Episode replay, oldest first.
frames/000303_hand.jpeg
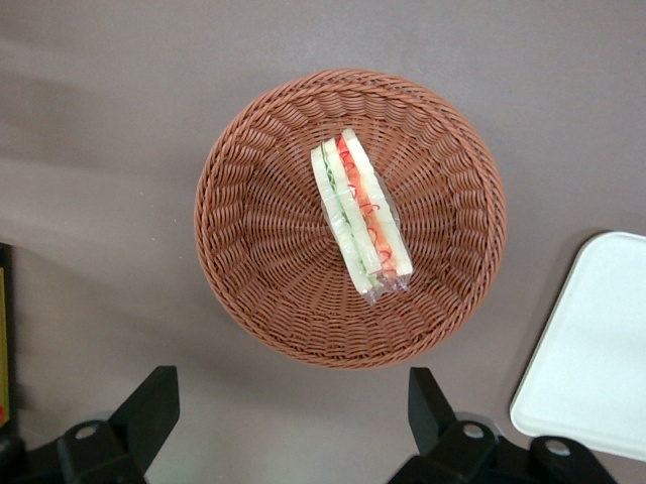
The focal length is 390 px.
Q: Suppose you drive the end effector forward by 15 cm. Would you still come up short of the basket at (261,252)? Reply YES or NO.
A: YES
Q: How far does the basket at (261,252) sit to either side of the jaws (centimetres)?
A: 5.6 cm to the left, roughly.
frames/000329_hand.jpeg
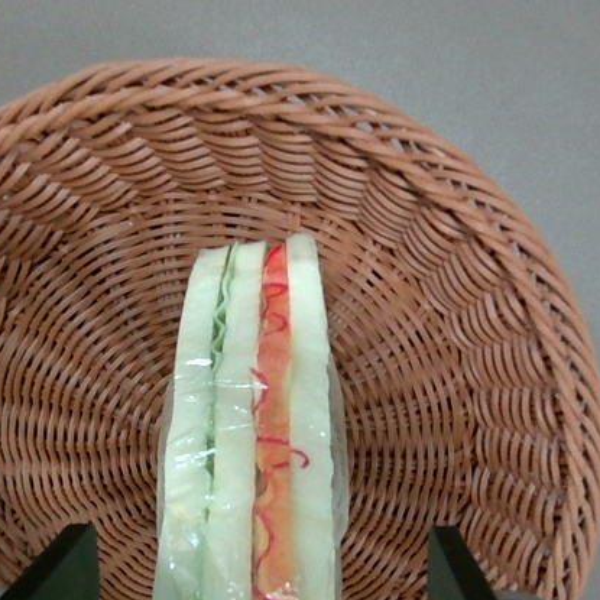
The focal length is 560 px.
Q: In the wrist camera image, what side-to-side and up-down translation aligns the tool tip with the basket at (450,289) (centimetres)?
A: 6.7 cm to the right and 6.8 cm up, roughly.
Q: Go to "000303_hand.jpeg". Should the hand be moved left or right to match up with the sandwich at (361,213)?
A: I'm going with right.
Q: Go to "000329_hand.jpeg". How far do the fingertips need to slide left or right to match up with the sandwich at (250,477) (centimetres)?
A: About 0.4 cm to the left, I think.
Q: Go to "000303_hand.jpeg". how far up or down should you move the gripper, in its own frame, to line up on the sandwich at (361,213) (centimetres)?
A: Nudge it 5.3 cm up.
